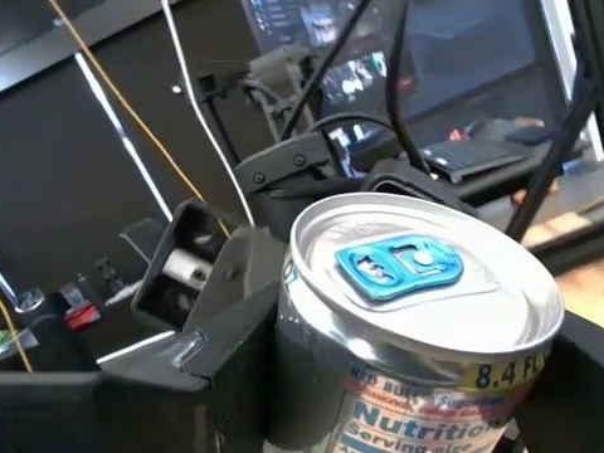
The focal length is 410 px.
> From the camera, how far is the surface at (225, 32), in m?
2.606 m
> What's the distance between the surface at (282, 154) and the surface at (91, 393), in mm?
211 mm
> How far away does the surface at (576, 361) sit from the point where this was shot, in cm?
6.5 cm
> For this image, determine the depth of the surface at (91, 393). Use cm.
4.0 cm
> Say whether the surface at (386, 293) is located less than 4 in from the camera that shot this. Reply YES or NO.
YES
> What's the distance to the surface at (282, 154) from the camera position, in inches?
9.6 in
